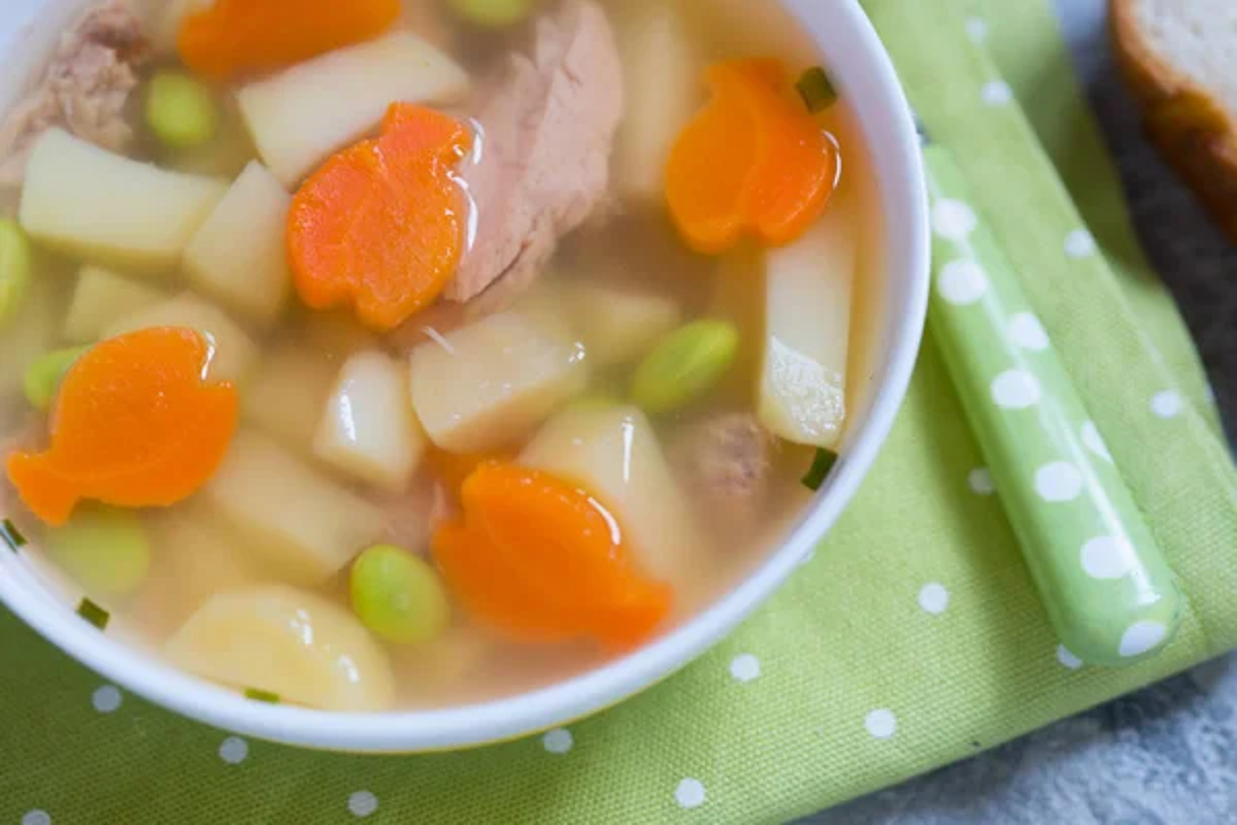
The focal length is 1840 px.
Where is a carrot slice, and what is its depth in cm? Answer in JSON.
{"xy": [545, 562], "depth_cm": 21.7}
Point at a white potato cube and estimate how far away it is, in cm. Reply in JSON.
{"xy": [809, 331], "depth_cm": 22.8}
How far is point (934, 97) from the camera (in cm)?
27.9
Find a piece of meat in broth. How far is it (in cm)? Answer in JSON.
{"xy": [726, 469], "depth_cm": 22.7}
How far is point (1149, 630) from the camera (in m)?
0.233
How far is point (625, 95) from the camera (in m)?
0.244
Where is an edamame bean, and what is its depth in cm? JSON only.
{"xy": [685, 366], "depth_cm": 22.9}
